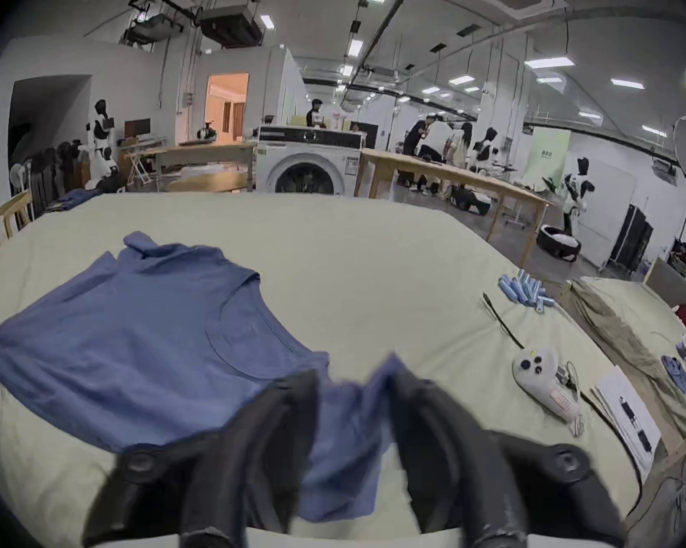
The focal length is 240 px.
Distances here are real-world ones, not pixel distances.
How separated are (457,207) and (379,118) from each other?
4.611 meters

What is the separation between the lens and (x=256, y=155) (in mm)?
1196

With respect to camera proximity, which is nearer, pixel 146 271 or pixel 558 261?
pixel 146 271

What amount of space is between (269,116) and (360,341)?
2.820 metres

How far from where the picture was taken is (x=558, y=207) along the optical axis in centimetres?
267.0

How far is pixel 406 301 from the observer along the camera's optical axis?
15.33 inches

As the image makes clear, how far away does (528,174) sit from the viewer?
359.1cm

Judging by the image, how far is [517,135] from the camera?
447.2cm

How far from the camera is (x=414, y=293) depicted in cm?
41.6

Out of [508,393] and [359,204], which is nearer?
[508,393]

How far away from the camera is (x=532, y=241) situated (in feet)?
5.721

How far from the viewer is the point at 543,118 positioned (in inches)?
167.46

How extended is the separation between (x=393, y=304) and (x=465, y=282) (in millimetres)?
205

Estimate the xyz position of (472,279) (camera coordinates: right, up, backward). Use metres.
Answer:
(0.292, -0.014, -0.491)

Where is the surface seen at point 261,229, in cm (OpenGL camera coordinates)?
(-20.7, 11.2, -57.8)

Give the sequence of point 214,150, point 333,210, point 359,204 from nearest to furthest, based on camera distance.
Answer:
point 333,210 → point 359,204 → point 214,150

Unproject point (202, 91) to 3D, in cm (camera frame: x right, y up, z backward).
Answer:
(-360.1, 454.2, -420.3)

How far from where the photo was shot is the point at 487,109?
448.9 centimetres

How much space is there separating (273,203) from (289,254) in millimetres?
382

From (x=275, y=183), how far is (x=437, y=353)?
1.296 m

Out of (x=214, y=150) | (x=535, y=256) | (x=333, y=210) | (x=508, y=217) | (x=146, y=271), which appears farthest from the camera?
(x=508, y=217)

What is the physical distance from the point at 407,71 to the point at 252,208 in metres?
8.611

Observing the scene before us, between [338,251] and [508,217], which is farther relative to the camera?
[508,217]
